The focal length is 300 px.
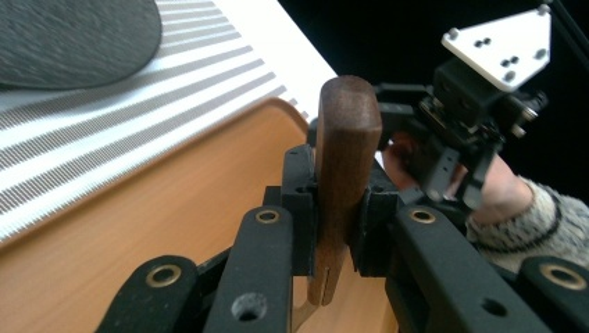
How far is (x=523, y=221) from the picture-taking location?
29.5 centimetres

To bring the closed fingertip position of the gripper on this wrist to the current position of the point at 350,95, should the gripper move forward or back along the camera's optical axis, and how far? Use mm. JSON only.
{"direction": "back", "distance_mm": 41}

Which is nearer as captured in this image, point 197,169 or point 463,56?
point 463,56

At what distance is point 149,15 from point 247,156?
15.5 centimetres

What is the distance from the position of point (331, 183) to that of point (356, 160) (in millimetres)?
10

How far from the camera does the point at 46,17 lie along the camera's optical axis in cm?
22.0

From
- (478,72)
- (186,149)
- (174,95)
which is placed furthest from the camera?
(174,95)

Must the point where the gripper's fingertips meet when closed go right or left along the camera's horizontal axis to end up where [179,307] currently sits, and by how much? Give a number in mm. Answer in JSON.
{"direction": "left", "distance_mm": 29}

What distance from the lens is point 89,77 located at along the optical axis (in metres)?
0.21

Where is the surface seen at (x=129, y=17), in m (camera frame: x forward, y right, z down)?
(0.262, -0.144, -0.131)

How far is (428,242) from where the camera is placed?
0.06 m

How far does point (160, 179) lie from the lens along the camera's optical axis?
0.22 meters

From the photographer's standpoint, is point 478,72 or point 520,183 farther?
point 520,183

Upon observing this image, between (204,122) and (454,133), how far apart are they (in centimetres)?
21.1

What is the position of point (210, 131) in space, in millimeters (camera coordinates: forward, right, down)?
(268, -75, -32)

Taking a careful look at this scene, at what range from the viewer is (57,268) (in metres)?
0.16

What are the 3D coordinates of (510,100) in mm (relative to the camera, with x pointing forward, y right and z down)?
(185, 134, -41)

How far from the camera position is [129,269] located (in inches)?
7.21

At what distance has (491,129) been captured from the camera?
8.24 inches

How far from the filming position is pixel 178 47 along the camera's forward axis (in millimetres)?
309

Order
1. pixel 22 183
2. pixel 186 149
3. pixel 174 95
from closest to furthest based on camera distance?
pixel 22 183 < pixel 186 149 < pixel 174 95

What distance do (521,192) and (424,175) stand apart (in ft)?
0.51

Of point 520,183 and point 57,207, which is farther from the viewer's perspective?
point 520,183

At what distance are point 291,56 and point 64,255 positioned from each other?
38.2 cm

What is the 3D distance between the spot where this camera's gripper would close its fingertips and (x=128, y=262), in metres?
0.14

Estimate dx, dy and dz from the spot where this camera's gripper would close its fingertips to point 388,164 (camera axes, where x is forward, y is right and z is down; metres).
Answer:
(0.148, 0.072, -0.009)

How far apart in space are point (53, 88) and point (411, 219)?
22.1 cm
